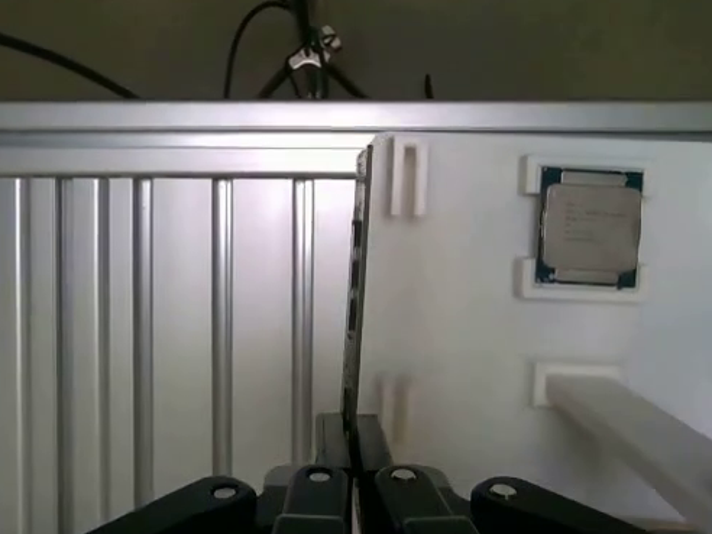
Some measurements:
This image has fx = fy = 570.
The span of the processor chip at (589, 207) from edge to edge is 4.4 centimetres.
The distance from the camera to the processor chip at (589, 207) is 25.1 centimetres.
